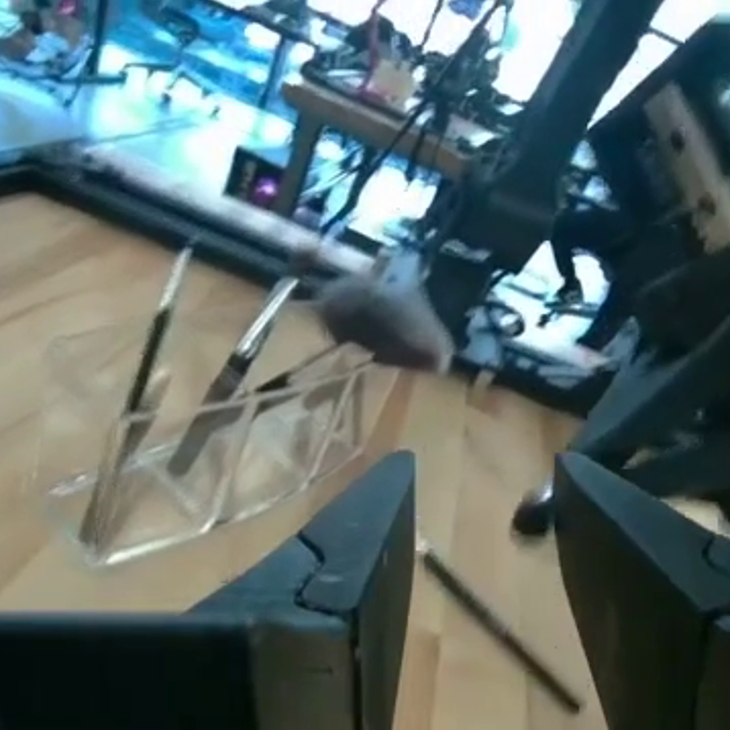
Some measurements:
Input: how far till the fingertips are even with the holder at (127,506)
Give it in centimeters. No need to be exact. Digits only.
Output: 17
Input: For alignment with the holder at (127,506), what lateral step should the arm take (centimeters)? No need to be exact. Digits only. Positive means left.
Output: 15
